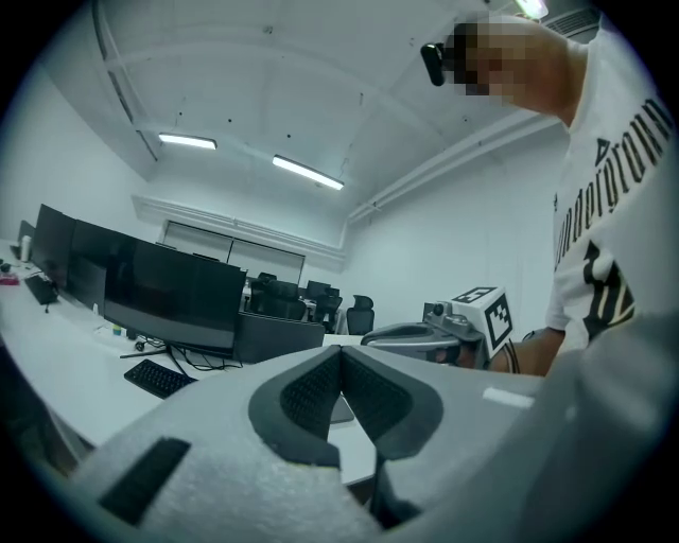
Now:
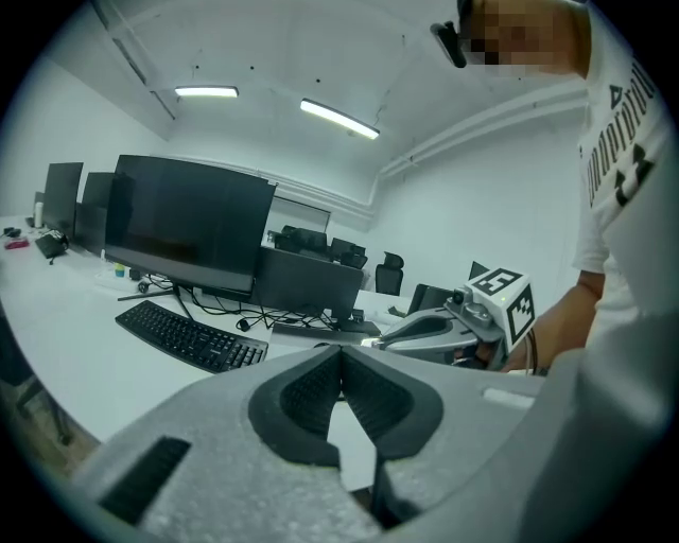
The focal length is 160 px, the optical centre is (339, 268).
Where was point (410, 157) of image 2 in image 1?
[373, 203]
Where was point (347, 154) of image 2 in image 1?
[317, 202]
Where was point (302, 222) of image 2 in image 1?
[279, 266]
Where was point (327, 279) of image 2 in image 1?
[294, 336]
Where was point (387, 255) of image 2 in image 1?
[357, 297]
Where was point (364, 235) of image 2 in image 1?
[338, 276]
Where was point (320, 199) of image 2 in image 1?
[295, 245]
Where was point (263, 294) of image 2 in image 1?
[242, 351]
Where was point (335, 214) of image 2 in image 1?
[309, 258]
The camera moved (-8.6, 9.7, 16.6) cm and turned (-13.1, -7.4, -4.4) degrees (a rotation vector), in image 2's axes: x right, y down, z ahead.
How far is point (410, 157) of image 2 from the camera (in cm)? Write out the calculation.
Match in image 1: (373, 203)
Lens distortion: too large to triangulate
Depth ≈ 232.3 cm
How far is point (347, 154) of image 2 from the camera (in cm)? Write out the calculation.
Match in image 1: (317, 202)
Lens distortion: too large to triangulate
Depth ≈ 300.6 cm
